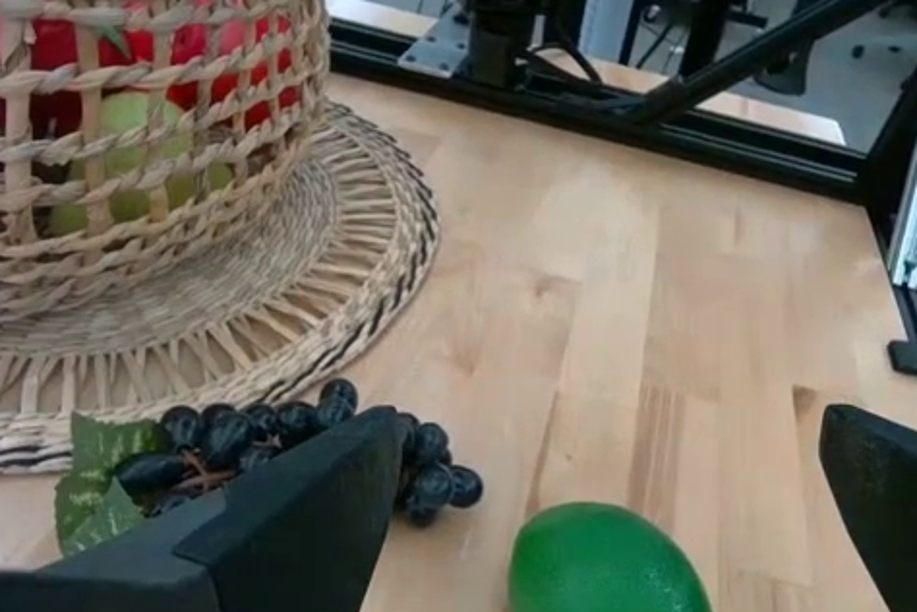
If the green leaf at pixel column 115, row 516 tows the large green lime-like fruit at pixel column 610, row 605 behind it, which way is the pair heading in the image, left or right?
Left
Suppose someone rolled the green leaf directly at the large green lime-like fruit at pixel column 610, row 605. Would it head toward the right or left of the photo?
Right
Which way should the camera pan to push the basket at pixel column 128, row 86 further from the centre of the view, left or right?
Right
